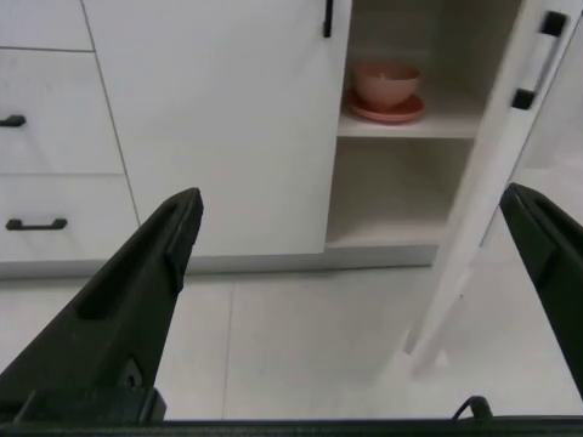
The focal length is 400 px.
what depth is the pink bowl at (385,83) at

around 78.0 cm

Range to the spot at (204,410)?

around 75.0 cm

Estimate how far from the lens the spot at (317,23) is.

around 64.5 cm

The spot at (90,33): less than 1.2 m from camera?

yes

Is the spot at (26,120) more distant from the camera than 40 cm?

yes

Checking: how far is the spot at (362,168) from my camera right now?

around 115.3 cm

